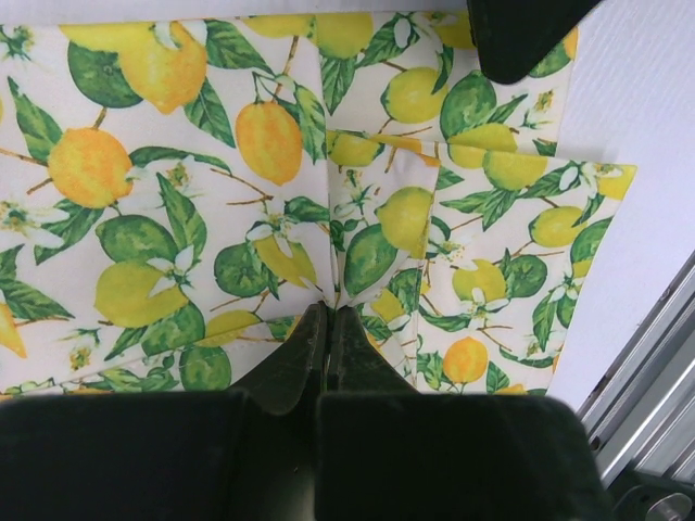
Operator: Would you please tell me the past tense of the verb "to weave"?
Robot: Wove
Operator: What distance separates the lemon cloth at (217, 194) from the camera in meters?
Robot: 0.143 m
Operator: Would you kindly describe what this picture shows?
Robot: A black gripper is at a partly folded white cloth printed with yellow and orange lemons, green fruit, leaves and white blossoms, on a white surface with a metal rail to the right.
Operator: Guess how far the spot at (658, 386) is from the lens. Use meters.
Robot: 0.230 m
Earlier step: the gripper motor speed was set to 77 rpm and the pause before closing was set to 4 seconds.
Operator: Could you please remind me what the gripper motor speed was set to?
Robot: 77 rpm
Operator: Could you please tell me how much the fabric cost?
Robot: I'm sorry, but the photo can't tell me what the fabric cost.
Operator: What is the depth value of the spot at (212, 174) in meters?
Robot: 0.140 m
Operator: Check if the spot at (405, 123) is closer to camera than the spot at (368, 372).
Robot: Nope
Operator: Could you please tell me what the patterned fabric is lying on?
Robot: The patterned fabric is lying on a white surface.
